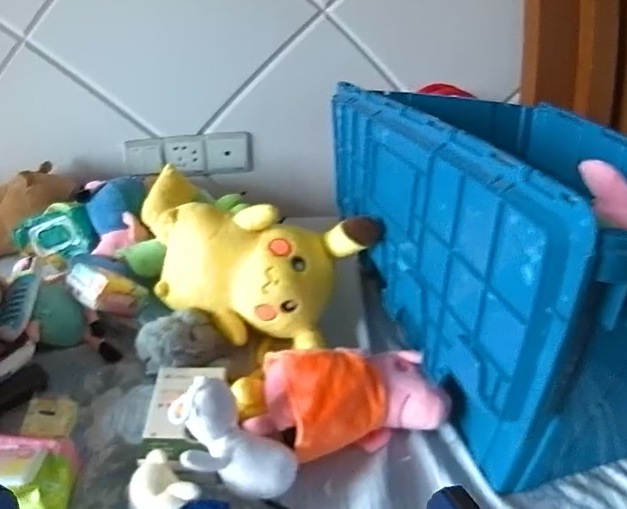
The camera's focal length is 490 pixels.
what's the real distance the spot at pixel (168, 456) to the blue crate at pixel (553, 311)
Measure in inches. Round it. Best guess: 14 inches.
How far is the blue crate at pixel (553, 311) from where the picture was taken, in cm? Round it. Looks like 30 centimeters.
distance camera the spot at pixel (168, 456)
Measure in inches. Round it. Around 16 inches.
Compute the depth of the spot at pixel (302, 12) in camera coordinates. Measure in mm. Looks like 907 millimeters.
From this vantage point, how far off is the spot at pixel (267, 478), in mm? Somewhere near 393 millimeters.
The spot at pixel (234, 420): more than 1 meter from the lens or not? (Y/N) N.
